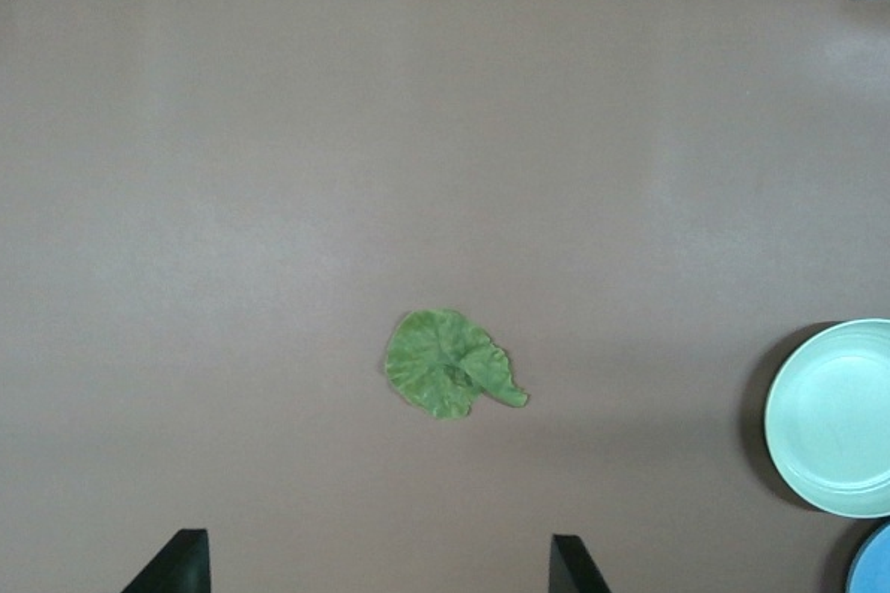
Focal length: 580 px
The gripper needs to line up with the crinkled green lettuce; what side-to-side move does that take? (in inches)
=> right 1.5
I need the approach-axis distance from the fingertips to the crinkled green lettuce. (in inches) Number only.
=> 16.8
